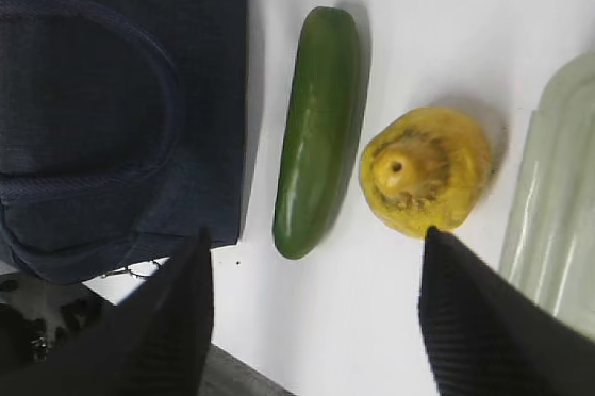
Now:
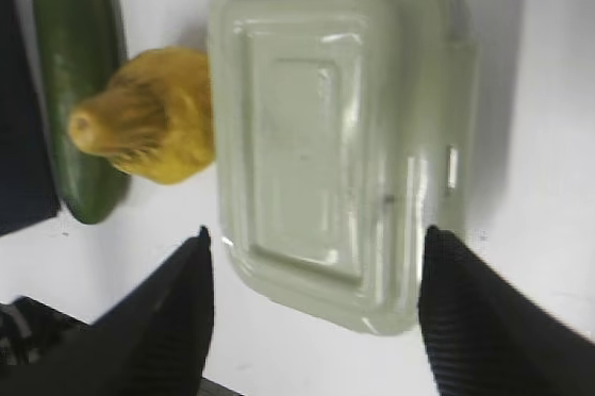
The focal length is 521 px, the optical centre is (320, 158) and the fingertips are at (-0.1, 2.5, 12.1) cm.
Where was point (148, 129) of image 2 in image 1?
[437, 182]
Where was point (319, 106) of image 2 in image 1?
out of view
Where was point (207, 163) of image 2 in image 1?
[458, 224]
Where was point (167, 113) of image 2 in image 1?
[450, 170]
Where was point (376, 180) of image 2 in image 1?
out of view
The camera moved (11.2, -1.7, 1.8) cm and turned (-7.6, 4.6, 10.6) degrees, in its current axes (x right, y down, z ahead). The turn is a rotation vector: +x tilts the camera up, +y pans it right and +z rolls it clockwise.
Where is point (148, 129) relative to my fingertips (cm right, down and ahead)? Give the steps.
In image 1: (437, 182)
Lens distortion: small
Corrected for the turn = (437, 182) rotated by (7.6, -4.6, -10.6) degrees = (390, 95)
Disparity in x = 390 - 148 = 242 px
Pixels from centre = 390 - 320 = 70 px
Depth = (focal length · move right - pixels from centre · move ahead) / disparity = (521 · 11.2 - 70 · 1.8) / 242 = (5835.2 - 126) / 242 = 5709.2 / 242 = 23.6 cm
Right of the camera = (x - centre x) · depth / focal length = (148 - 320) · 23.6 / 521 = -7.8 cm
Down from the camera = (y - centre y) · depth / focal length = (129 - 158) · 23.6 / 521 = -1.3 cm
Offset = (right, down, depth) - fingertips = (-7.8, -1.3, 23.6) - (-0.1, 2.5, 12.1) = (-7.7, -3.8, 11.5) cm
Between the fingers? no
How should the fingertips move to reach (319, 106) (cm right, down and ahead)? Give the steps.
In image 1: out of view, so can't triangulate
Depth by eye ≈ 18.0 cm
Right of the camera = (x - centre x) · depth / focal length = (319 - 320) · 18.0 / 521 = 0.0 cm
Down from the camera = (y - centre y) · depth / focal length = (106 - 158) · 18.0 / 521 = -1.8 cm
Offset = (right, down, depth) - fingertips = (0.0, -1.8, 18.0) - (-0.1, 2.5, 12.1) = (0.1, -4.3, 5.9) cm
Between the fingers? no
